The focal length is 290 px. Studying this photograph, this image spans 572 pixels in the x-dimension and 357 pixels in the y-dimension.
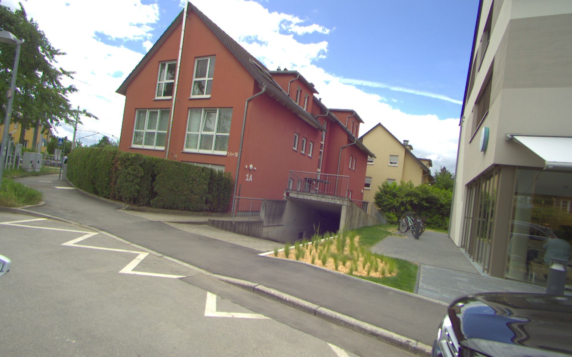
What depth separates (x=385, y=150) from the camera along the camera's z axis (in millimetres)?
33444

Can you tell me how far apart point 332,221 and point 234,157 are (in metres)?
10.3

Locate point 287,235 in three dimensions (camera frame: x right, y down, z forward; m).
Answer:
(0.02, 2.42, 15.00)

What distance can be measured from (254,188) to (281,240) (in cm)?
277

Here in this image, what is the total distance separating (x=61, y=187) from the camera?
13279 mm

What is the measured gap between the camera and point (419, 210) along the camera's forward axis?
88.5 feet

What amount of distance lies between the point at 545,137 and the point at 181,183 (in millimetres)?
10981

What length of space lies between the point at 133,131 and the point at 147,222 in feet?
36.3

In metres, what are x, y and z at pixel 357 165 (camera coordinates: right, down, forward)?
(6.11, -1.76, 25.65)

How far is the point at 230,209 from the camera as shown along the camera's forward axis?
13589 millimetres

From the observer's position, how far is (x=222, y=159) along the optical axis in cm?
1402

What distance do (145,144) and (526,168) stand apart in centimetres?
1720

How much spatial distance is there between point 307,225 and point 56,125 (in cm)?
2317

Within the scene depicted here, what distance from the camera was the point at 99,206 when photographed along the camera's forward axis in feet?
31.8

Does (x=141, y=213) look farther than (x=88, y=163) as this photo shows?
No

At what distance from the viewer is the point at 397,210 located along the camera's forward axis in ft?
93.5

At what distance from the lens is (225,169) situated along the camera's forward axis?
13941 millimetres

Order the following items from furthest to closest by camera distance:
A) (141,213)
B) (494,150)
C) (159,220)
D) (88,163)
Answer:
(88,163) → (141,213) → (159,220) → (494,150)

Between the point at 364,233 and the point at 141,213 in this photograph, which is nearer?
the point at 141,213

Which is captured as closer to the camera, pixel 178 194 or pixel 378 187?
pixel 178 194

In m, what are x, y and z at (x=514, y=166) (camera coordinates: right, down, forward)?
(5.53, -0.46, 7.16)

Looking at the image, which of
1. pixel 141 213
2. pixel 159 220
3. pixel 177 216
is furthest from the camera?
pixel 177 216

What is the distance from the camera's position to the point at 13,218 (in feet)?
21.7
